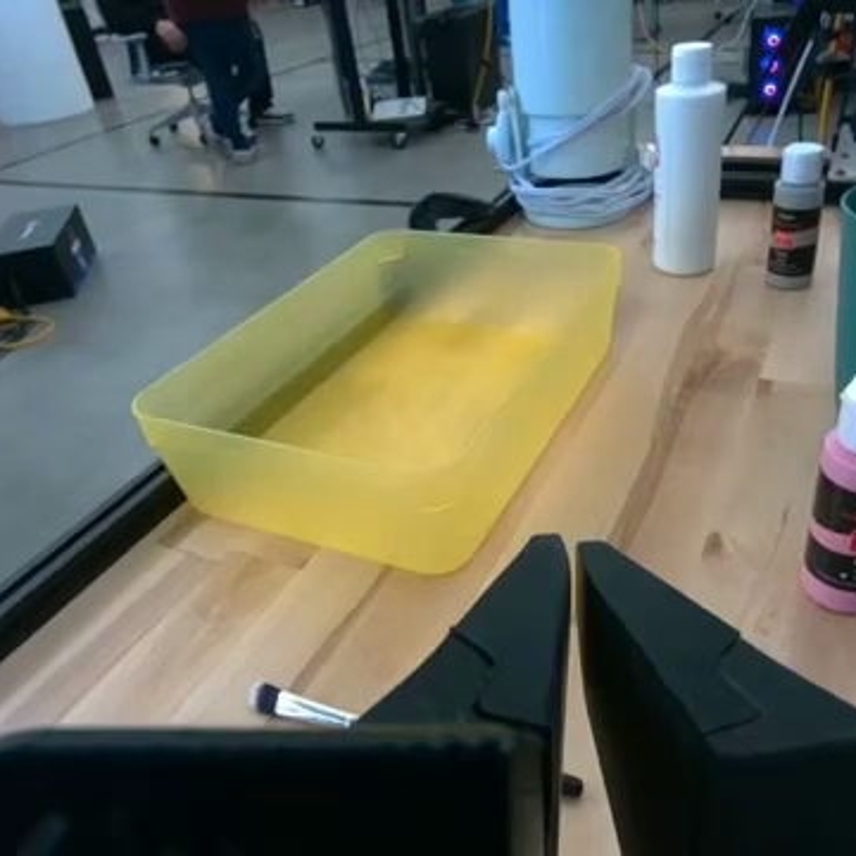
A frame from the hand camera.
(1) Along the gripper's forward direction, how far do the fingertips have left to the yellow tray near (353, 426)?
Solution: 13.6 in
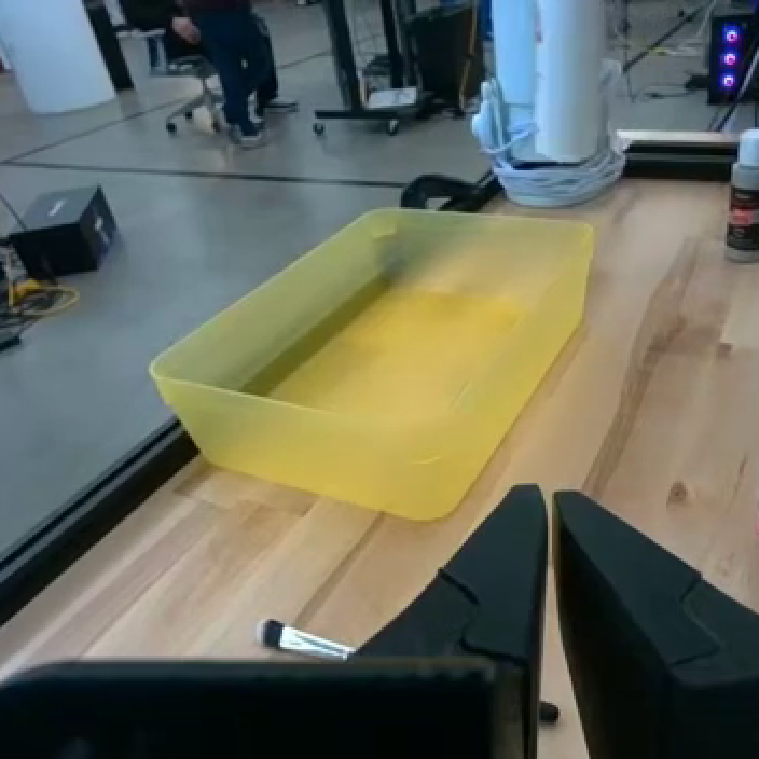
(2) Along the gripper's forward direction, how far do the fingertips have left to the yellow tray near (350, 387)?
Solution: 13.6 in
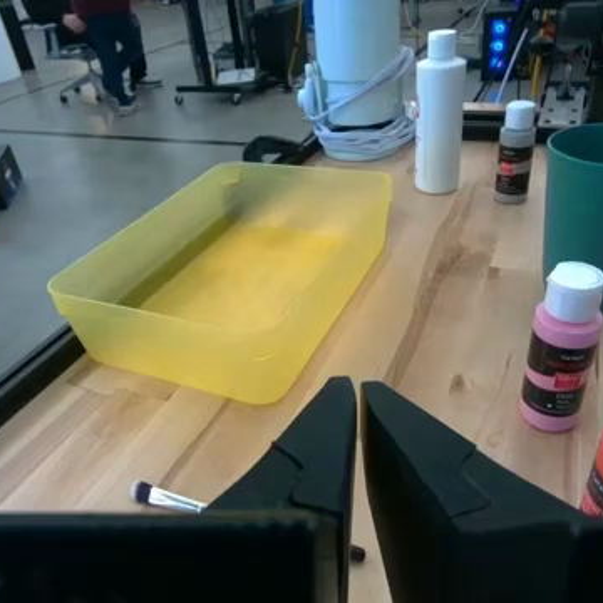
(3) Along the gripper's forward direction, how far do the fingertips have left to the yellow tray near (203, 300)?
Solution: 13.6 in
